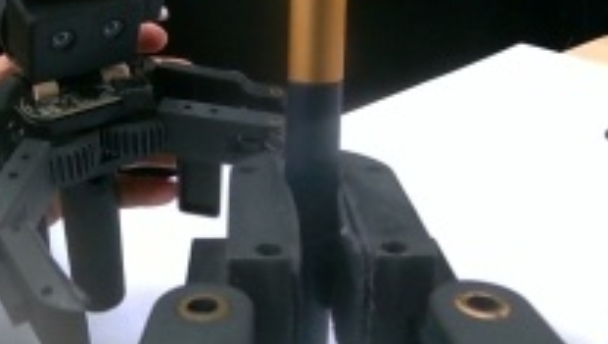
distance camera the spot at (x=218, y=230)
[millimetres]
440
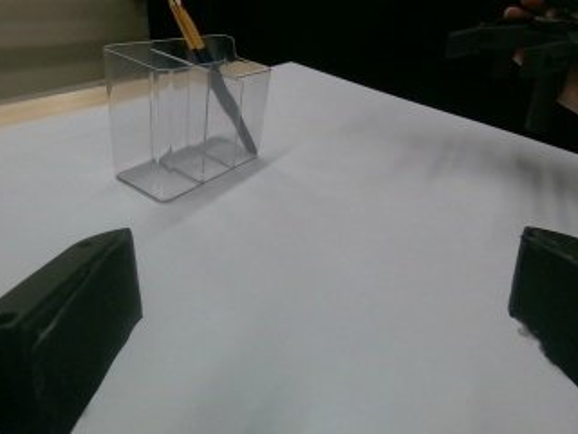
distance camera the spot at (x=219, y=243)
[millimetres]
272
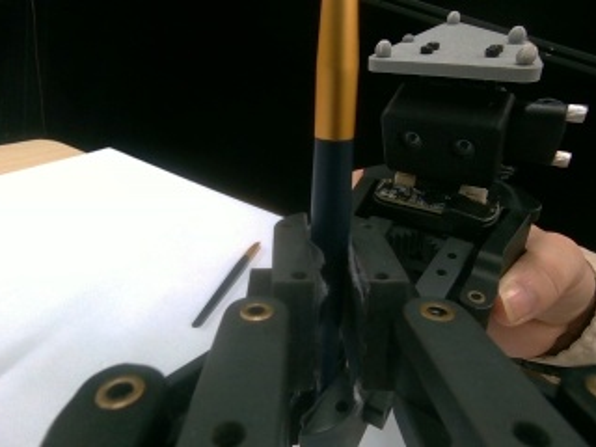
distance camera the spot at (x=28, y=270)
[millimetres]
288
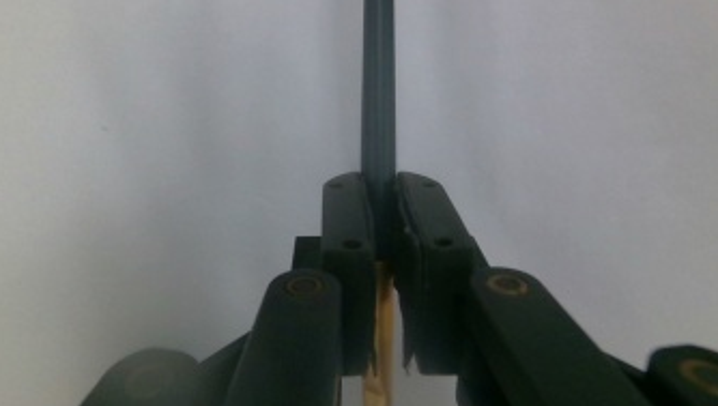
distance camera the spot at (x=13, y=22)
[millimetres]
144
